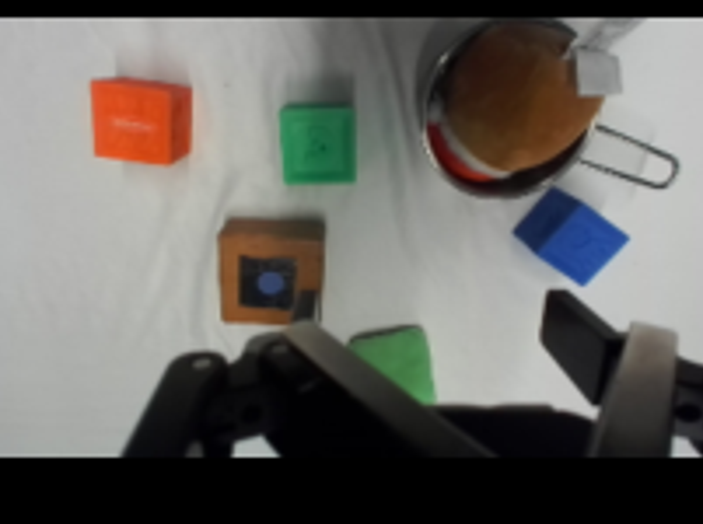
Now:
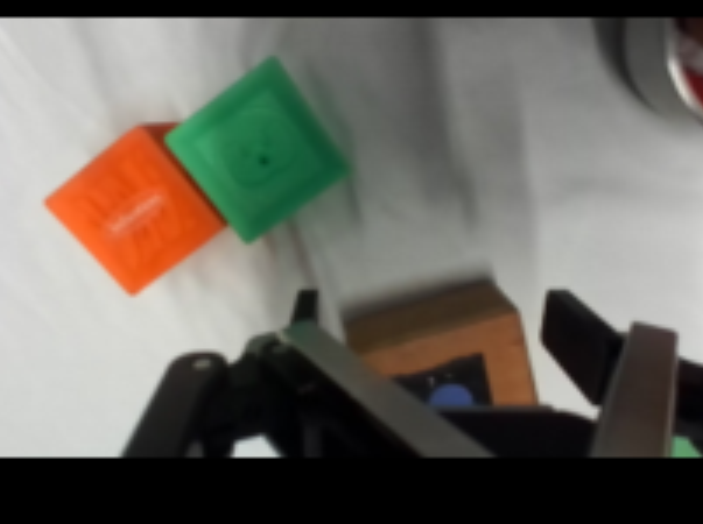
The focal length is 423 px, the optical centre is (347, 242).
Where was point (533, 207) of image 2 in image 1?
[356, 188]
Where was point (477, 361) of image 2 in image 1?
[292, 261]
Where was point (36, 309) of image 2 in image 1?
[25, 147]
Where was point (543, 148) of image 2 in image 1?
[370, 156]
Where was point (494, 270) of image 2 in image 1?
[325, 218]
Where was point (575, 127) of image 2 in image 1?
[390, 150]
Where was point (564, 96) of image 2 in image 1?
[389, 130]
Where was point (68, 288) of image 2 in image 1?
[52, 141]
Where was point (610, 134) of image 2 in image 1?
[408, 161]
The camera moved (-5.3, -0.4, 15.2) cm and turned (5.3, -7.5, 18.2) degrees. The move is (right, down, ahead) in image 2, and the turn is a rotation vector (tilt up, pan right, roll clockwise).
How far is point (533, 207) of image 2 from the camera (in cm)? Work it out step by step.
Same point in image 1: (356, 188)
Lens distortion: small
Corrected for the turn = (356, 188) rotated by (-5.3, 7.5, -18.2) degrees = (399, 218)
Disparity in x = 399 - 533 = -134 px
Pixels from centre = 399 - 347 = 52 px
Depth = (focal length * move right - pixels from centre * move ahead) / disparity = (423 * (-5.3) - 52 * 15.2) / (-134) = (-2241.9 - 790.4) / (-134) = -3032.3 / (-134) = 22.6 cm
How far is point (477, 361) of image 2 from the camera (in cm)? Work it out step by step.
Same point in image 1: (292, 261)
Lens distortion: small
Corrected for the turn = (292, 261) rotated by (-5.3, 7.5, -18.2) degrees = (361, 307)
Disparity in x = 361 - 477 = -116 px
Pixels from centre = 361 - 347 = 14 px
Depth = (focal length * move right - pixels from centre * move ahead) / disparity = (423 * (-5.3) - 14 * 15.2) / (-116) = (-2241.9 - 212.8) / (-116) = -2454.7 / (-116) = 21.2 cm
